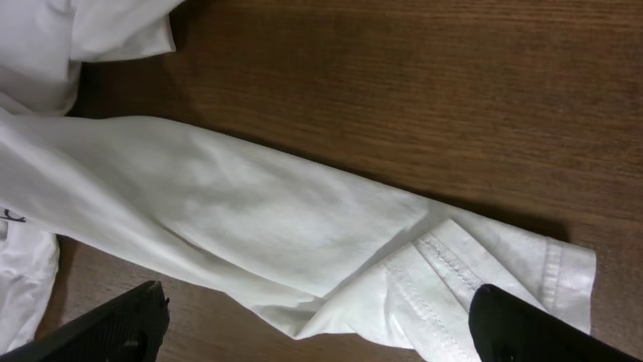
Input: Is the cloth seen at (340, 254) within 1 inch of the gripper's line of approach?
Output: no
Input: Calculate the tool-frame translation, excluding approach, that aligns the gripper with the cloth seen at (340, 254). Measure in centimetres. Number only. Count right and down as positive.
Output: (1.2, 5.1)
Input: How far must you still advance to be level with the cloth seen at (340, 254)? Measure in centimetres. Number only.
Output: 8.8
